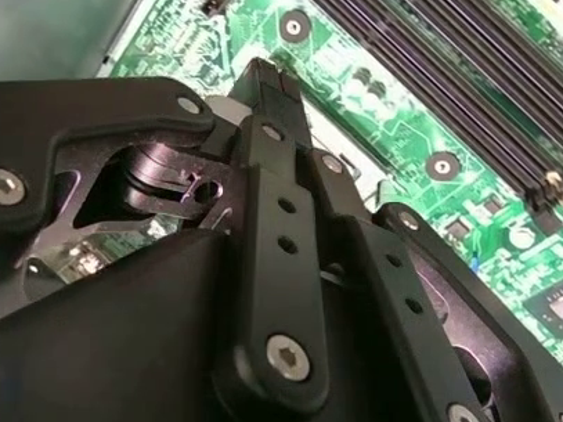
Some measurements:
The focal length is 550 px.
[request] Is point (147, 361) nearer the camera than point (194, 103), or is it the reverse?
[reply] Point (147, 361)
[request] Tell me whether point (199, 72) is closer to the camera than point (390, 246).
[reply] No
[request] Let me know the depth of point (531, 379). Use inches. A rough figure will do.
[reply] 4 in
[request] What distance separates point (346, 176) from the camera in inches? A rough figure will do.
[reply] 5 in
